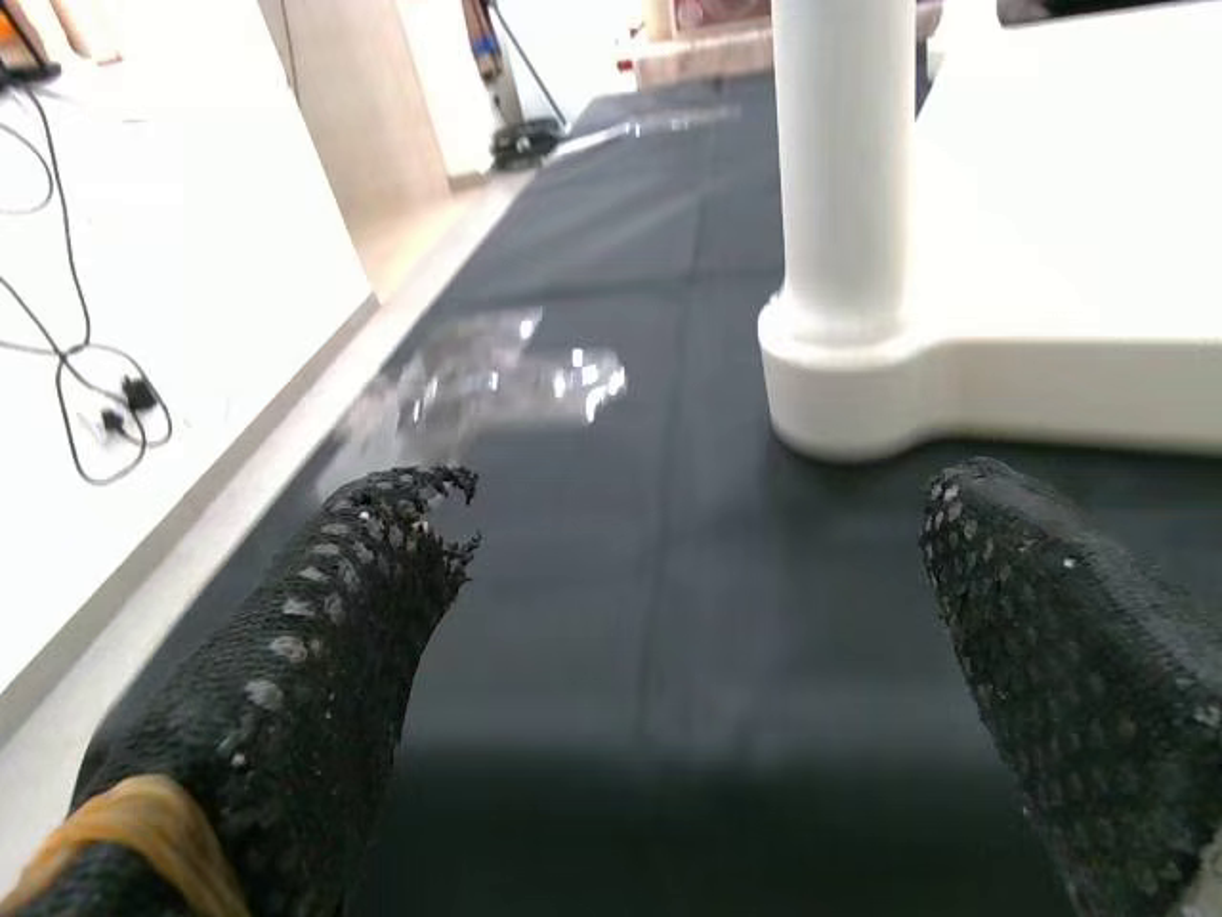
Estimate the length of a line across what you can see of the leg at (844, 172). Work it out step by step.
Actual span ≈ 4.0 cm
Edge pixels: (781, 172), (907, 172)
Span in the image = 907 - 781 = 126 px
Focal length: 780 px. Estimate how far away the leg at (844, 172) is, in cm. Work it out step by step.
Distance from the camera = focal length · actual span / span in the image = 780 · 4.0 / 126 = 24.8 cm
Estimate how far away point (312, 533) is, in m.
0.08
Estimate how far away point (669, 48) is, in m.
1.12
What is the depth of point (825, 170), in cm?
24.9
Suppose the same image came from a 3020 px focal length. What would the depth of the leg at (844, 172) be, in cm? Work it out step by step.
Distance from the camera = focal length · actual span / span in the image = 3020 · 4.0 / 126 = 95.9 cm
